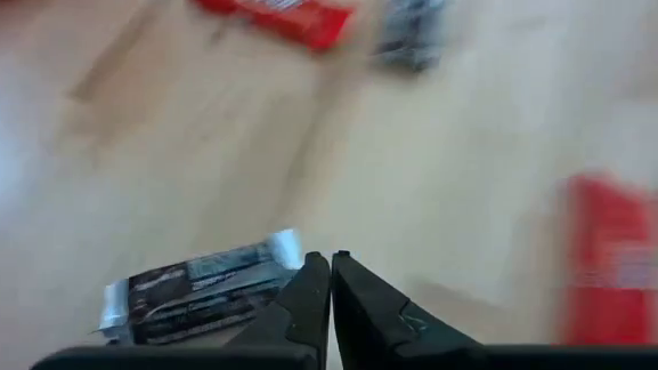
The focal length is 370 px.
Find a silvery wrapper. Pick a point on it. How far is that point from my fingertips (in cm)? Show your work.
Where the fingertips would meet: pixel (330, 269), depth ≈ 11.0 cm
Silvery wrapper: pixel (193, 297), depth ≈ 13.5 cm
Forward = object depth - fingertip depth = 13.5 - 11.0 = 2.5 cm
Right of the fingertips ≈ -4.8 cm
Down from the fingertips ≈ 1.5 cm
Total distance = sqrt(forward^2 + right^2 + down^2) = sqrt(2.5^2 + (-4.8)^2 + 1.5^2) = 5.6 cm
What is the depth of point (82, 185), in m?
0.16
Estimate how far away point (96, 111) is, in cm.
17.5
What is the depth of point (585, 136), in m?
0.18
